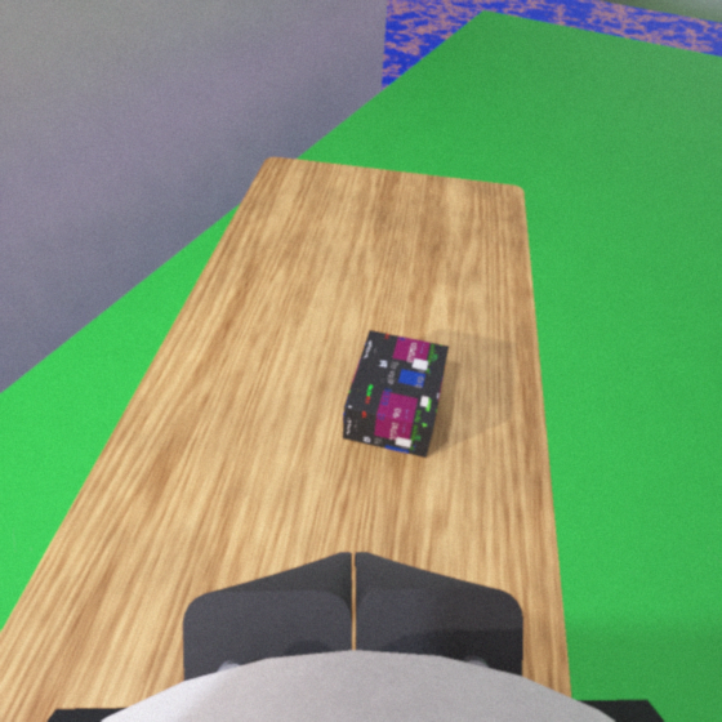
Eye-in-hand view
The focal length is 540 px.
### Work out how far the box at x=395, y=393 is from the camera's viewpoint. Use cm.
39.1 centimeters

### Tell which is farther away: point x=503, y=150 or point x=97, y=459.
Point x=503, y=150

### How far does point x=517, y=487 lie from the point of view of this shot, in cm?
39.0 centimeters

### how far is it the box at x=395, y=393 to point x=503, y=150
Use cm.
49.5 centimeters

